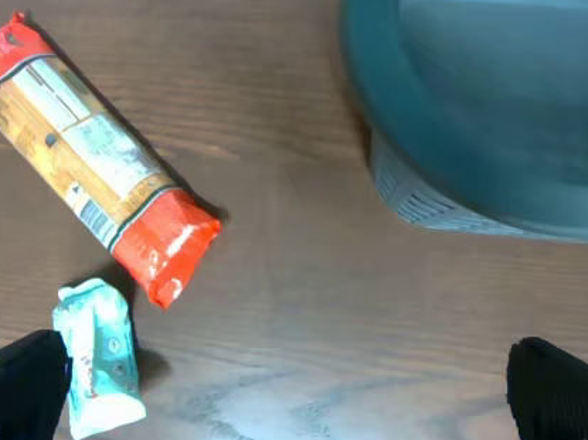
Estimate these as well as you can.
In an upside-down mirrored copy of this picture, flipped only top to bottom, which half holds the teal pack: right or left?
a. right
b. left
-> b
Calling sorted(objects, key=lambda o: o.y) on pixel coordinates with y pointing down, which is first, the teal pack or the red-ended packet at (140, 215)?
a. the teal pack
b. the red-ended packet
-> b
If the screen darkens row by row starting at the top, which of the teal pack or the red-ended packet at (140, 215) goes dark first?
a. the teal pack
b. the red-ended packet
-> b
